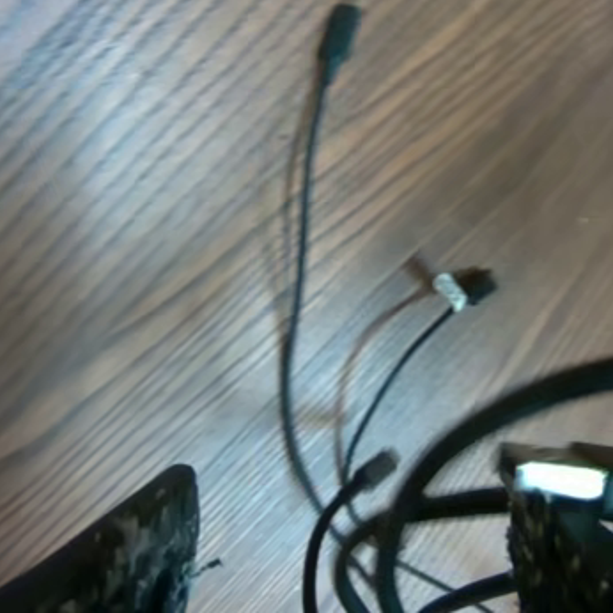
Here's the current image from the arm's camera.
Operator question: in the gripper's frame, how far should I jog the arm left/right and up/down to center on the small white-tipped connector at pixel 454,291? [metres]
In the gripper's own frame, pointing the fingers straight at the small white-tipped connector at pixel 454,291 calls for a shift of 0.048 m to the right and 0.059 m down.
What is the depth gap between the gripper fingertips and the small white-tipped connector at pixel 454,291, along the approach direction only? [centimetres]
The approach-axis offset between the TCP and the small white-tipped connector at pixel 454,291 is 20.1 cm.
